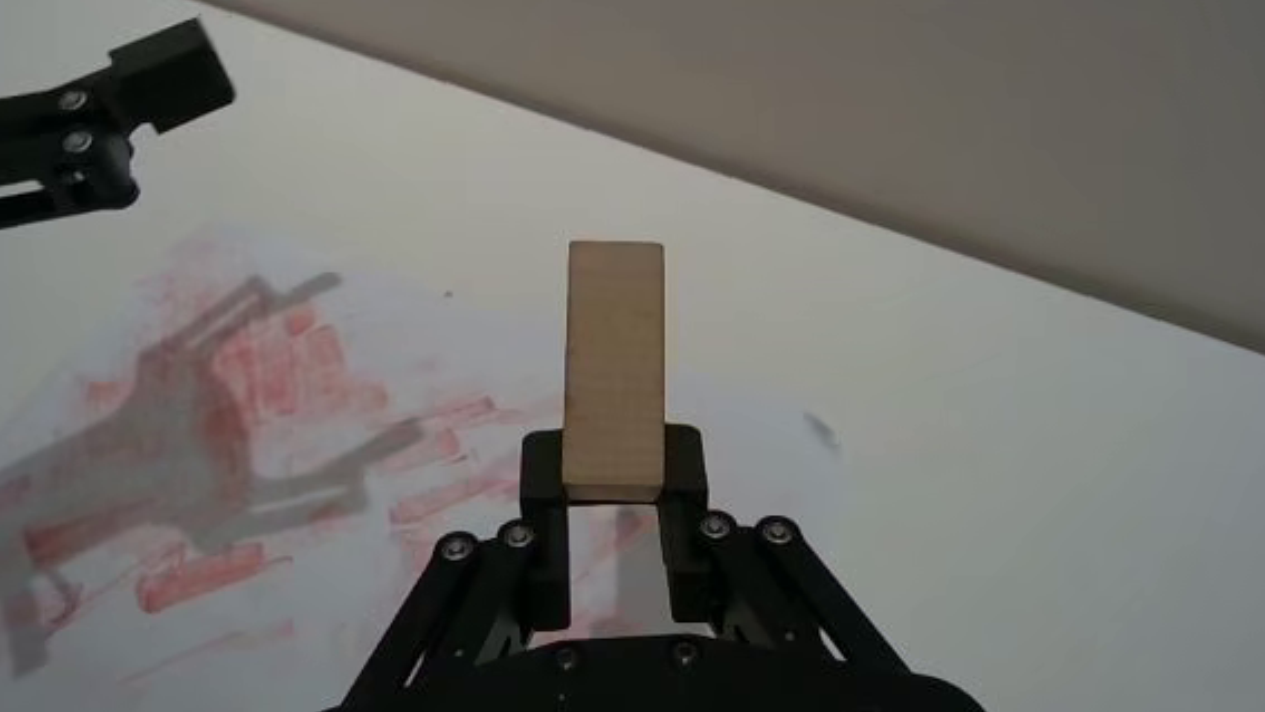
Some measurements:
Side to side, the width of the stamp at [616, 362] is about 1.8 centimeters.
